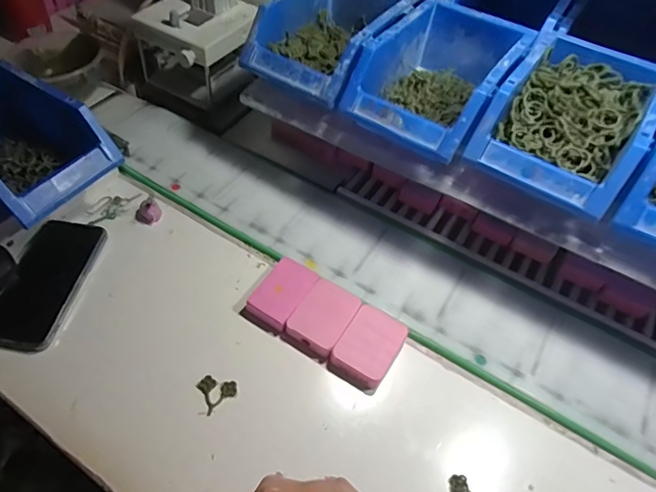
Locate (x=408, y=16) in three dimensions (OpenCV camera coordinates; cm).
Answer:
(8.2, -23.8, 50.0)

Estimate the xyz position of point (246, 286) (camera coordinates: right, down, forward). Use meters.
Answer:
(-0.086, 0.042, 0.489)

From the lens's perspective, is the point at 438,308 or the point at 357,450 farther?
the point at 438,308

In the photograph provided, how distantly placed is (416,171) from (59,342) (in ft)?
1.246

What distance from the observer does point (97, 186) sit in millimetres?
543

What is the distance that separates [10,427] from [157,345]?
0.175 m

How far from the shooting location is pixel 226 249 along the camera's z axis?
51.6cm

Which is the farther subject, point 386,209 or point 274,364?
point 386,209

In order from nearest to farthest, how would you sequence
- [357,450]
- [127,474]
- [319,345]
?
[127,474]
[357,450]
[319,345]

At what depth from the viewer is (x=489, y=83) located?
0.436 m

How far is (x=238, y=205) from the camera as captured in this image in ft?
1.798

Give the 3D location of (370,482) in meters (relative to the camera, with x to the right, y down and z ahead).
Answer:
(0.033, 0.192, 0.389)

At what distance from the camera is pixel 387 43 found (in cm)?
47.1

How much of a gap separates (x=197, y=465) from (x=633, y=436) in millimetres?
370

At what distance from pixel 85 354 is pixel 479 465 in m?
0.359

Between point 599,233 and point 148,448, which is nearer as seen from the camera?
point 148,448

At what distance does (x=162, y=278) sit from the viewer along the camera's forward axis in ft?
1.591

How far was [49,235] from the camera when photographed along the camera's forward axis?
48.9cm

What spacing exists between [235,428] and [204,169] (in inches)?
12.44

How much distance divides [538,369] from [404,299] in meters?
0.135

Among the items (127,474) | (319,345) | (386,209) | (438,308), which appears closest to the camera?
(127,474)

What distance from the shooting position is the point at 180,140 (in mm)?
595

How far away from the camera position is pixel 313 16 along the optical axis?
566 mm
